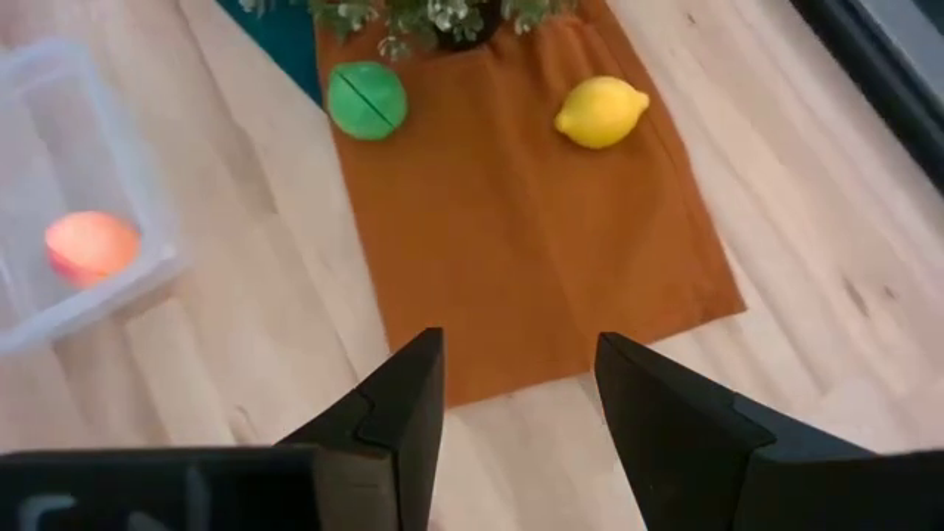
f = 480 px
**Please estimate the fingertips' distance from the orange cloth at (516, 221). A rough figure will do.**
22 centimeters.

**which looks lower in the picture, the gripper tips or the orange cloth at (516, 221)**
The gripper tips.

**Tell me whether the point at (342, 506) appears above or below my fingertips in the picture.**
Below.

